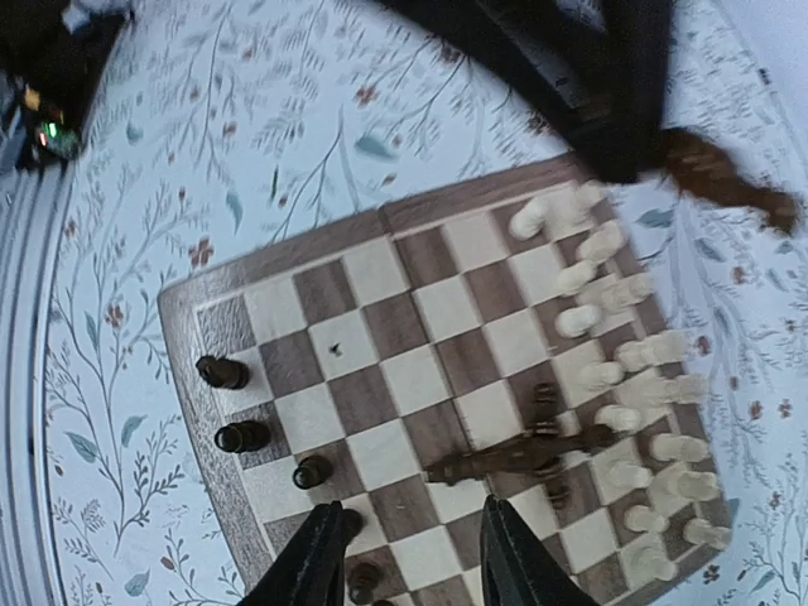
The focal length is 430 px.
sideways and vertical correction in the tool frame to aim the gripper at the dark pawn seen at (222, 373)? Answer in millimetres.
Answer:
Shift 88 millimetres left and 25 millimetres down.
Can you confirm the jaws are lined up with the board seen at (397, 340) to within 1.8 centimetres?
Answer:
no
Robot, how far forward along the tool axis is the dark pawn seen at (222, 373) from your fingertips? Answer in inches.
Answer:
3.8 inches along the approach axis.
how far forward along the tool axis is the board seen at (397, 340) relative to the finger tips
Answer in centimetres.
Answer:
Around 13.6 centimetres to go.
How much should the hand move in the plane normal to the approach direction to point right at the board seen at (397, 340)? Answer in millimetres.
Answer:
Go 5 millimetres left and 30 millimetres down.
